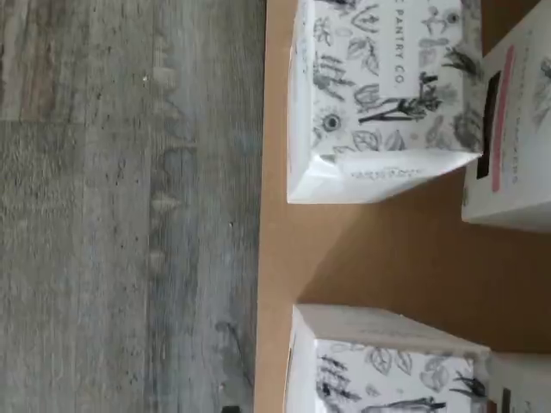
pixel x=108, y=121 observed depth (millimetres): 438
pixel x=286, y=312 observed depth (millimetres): 366
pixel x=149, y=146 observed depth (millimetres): 439
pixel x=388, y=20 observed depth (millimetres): 193
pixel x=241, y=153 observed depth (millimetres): 445
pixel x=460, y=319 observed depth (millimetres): 369
